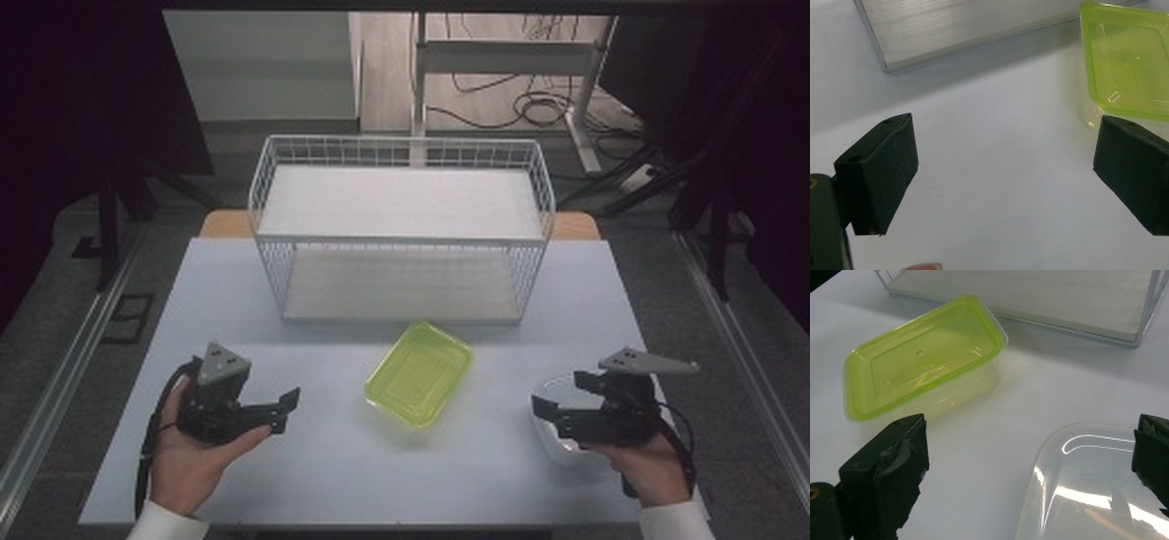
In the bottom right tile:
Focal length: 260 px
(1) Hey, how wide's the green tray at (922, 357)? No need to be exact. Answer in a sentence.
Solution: Edge to edge, the green tray at (922, 357) spans 102 millimetres.
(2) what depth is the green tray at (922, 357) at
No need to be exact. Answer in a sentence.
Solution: Relative to the camera, the green tray at (922, 357) sits at a depth of 297 millimetres.
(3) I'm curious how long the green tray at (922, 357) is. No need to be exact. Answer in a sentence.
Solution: The object referred to as the green tray at (922, 357) is roughly 158 millimetres long.
